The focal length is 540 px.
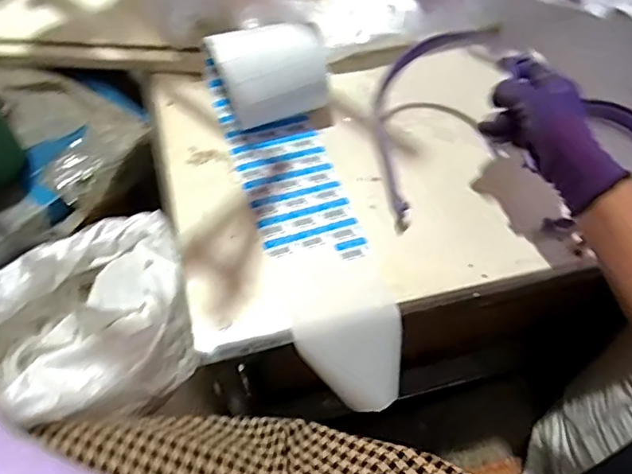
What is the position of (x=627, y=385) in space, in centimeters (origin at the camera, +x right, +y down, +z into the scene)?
(43.0, 20.5, 74.8)

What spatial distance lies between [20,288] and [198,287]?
0.221 metres

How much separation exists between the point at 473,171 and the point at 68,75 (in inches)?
20.58

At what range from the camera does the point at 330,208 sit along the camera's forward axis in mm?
600

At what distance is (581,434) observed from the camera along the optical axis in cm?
83.4

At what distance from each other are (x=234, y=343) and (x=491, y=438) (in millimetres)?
696

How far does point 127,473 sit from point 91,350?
0.149 m

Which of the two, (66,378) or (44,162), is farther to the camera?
(44,162)

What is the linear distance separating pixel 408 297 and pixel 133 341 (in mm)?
291

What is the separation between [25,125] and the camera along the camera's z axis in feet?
2.142

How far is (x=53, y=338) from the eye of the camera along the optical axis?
563mm

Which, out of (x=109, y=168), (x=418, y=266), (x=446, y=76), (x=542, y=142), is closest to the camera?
(x=542, y=142)

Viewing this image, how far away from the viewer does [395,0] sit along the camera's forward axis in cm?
71.5

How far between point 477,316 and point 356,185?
20.66 inches

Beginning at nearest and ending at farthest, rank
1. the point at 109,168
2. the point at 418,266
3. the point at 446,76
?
1. the point at 418,266
2. the point at 109,168
3. the point at 446,76

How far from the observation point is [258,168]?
2.049ft

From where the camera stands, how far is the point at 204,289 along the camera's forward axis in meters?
0.549

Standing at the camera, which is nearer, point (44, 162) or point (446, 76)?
point (44, 162)

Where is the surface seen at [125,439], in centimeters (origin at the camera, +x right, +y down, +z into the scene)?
(-17.1, 18.2, 49.0)

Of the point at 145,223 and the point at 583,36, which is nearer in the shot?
the point at 145,223

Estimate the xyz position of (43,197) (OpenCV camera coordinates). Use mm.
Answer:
(-311, -45, 621)

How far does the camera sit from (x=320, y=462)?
20.34 inches

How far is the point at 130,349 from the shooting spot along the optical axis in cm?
57.0
